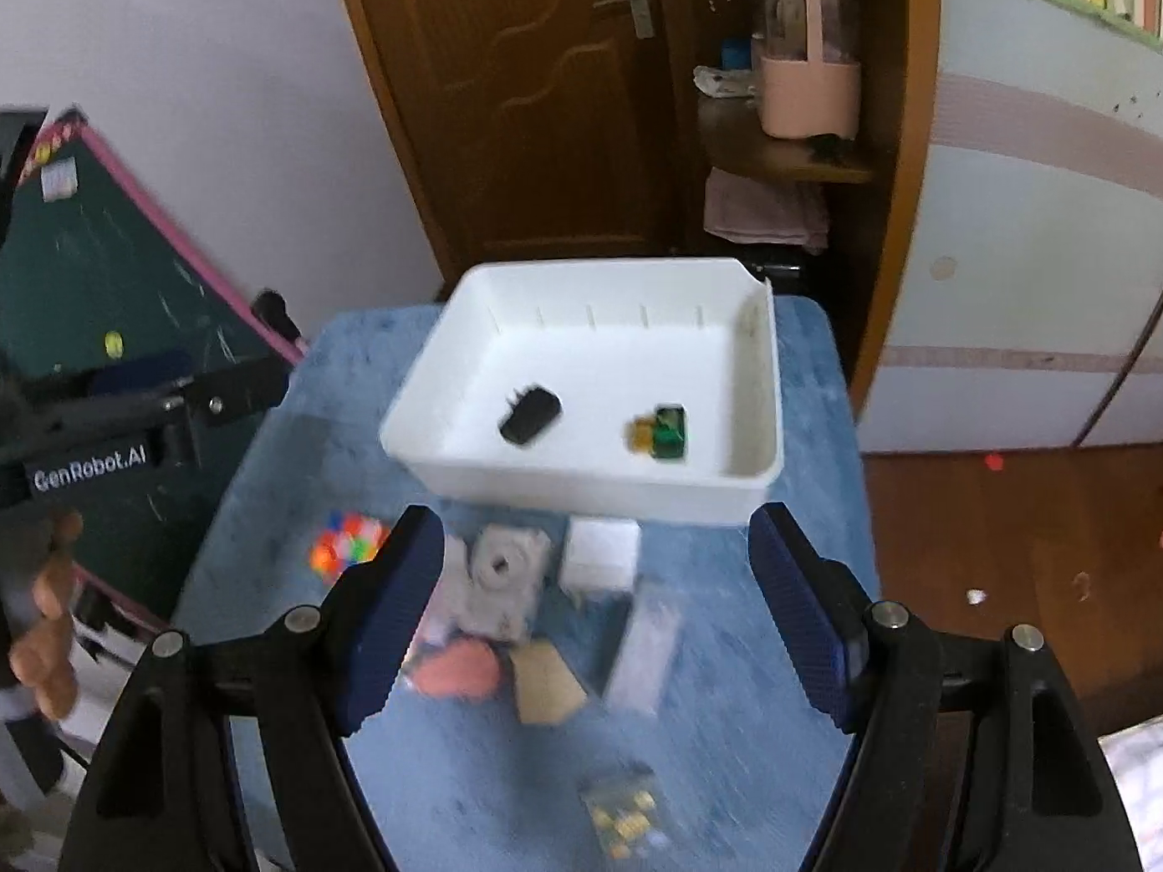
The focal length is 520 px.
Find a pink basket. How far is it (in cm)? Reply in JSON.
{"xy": [808, 95], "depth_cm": 68.2}
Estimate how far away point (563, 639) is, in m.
0.332
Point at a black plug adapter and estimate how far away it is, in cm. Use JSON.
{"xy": [530, 417], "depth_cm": 45.3}
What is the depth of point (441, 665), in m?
0.317
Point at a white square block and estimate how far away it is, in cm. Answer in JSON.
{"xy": [601, 551], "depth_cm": 35.1}
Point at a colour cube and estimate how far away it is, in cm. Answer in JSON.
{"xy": [349, 543], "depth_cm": 35.6}
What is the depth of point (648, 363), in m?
0.503
